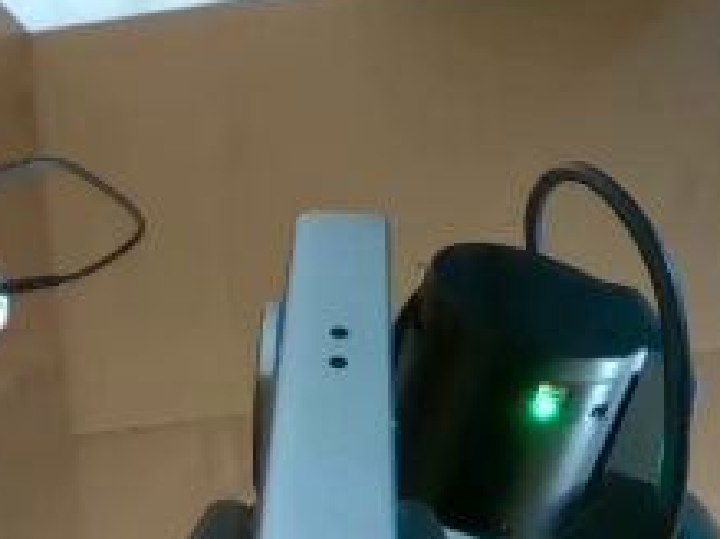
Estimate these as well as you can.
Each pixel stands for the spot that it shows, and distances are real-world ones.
The point at <152, 376> and the point at <129, 399> are 0.031 meters apart.
The photo places the point at <100, 491> at a depth of 1.037 meters.
The straight-line distance between the point at <221, 159> and the point at <225, 44> is 0.116 meters.
Of the point at <596, 379> and the point at <225, 44>, the camera is closer to the point at <596, 379>.
The point at <221, 159> sits 1.049 meters from the camera.
From the look of it, the point at <152, 376> is 1.043 meters from the camera.
